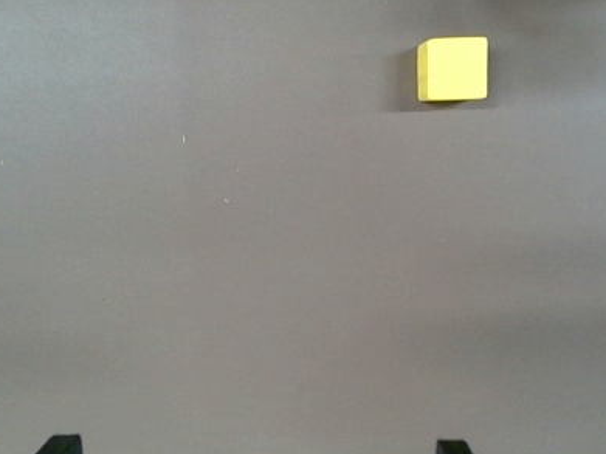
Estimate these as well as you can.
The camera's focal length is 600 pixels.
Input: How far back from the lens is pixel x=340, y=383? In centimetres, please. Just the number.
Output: 59.2
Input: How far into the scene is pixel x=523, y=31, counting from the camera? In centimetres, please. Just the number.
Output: 53.1
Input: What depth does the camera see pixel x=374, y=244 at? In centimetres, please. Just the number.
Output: 56.7
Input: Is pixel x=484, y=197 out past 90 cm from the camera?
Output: no
